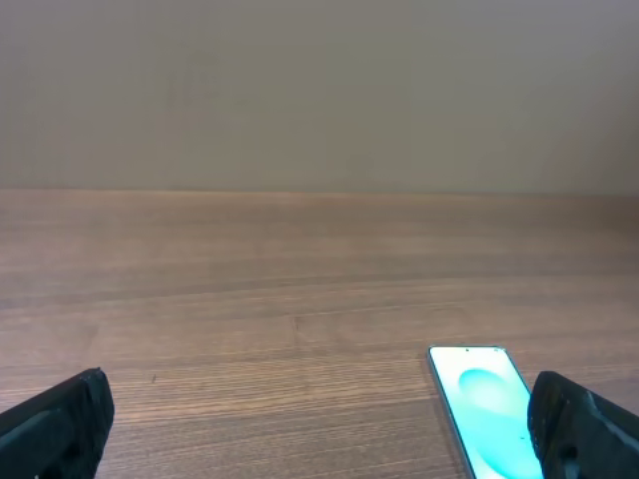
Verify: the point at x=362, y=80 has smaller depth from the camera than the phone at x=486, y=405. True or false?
False
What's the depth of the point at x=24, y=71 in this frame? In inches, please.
19.7 inches
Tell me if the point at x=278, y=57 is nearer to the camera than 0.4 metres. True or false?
False
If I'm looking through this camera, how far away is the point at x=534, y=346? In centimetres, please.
38.3 centimetres
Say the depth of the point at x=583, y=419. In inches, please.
3.1 inches
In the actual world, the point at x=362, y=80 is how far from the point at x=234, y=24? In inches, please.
6.9 inches
